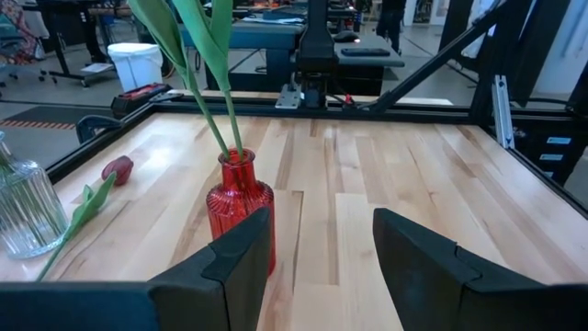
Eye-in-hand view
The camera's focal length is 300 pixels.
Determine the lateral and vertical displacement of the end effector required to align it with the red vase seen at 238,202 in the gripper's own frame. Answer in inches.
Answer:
2 inches to the left and 2 inches down
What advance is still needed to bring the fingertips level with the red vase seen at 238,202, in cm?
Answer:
13 centimetres
